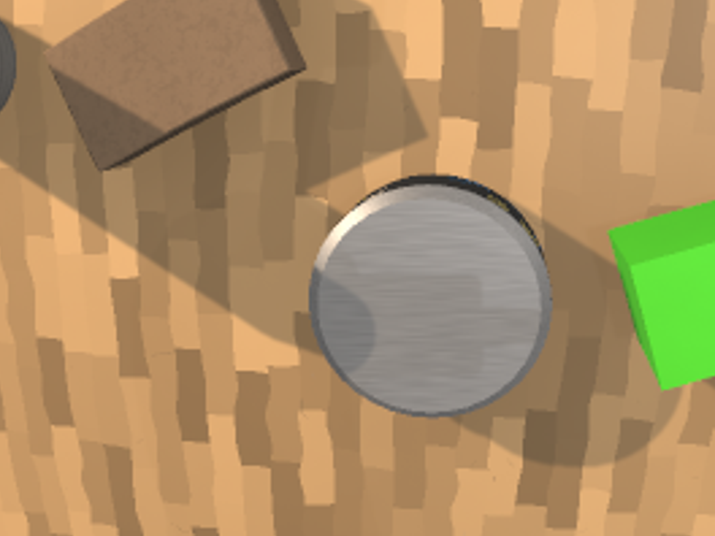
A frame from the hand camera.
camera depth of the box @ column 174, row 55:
11.0in
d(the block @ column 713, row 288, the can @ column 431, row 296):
3.7in
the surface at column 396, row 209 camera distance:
10.7in
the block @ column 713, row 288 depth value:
9.5in
